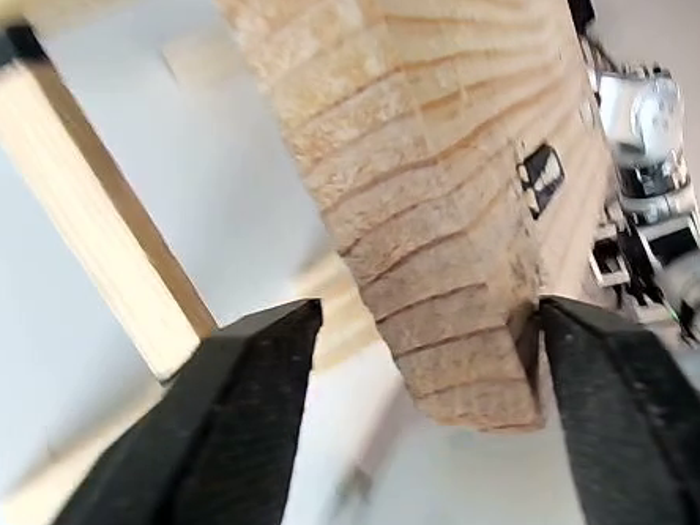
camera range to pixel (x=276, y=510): 79 mm
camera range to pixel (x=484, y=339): 90 mm
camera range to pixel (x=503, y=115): 116 mm
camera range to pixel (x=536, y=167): 130 mm
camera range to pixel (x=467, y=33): 108 mm
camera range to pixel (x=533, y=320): 99 mm
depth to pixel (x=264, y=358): 76 mm
